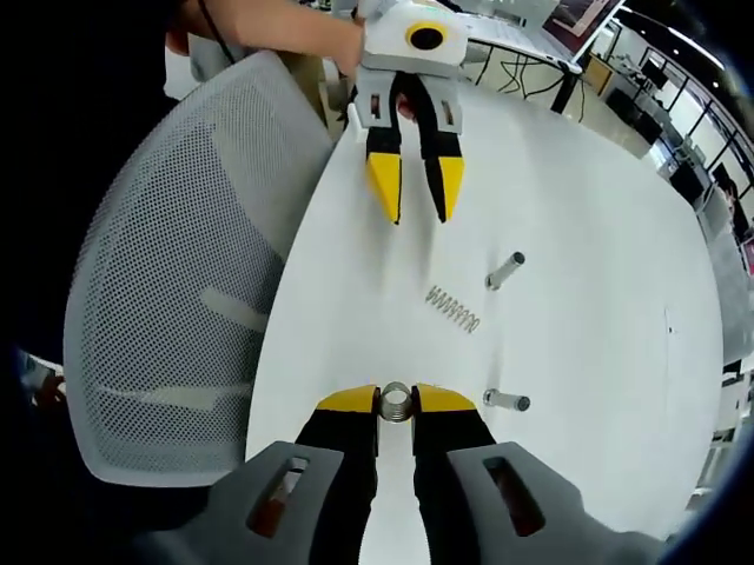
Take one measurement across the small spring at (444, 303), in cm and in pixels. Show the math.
True size ≈ 5.4 cm
Opposite edges: (428, 291), (476, 326)
Apparent size = √((476 − 428)² + (326 − 291)²) = 59 px
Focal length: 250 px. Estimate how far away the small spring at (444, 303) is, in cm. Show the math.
Depth = focal length × true size ÷ apparent size = 250 × 5.4 ÷ 59 = 22.9 cm
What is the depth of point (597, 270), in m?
0.236
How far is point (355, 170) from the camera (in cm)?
28.2
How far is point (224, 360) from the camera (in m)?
0.190
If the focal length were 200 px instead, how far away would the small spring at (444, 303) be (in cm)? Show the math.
Depth = focal length × true size ÷ apparent size = 200 × 5.4 ÷ 59 = 18.3 cm
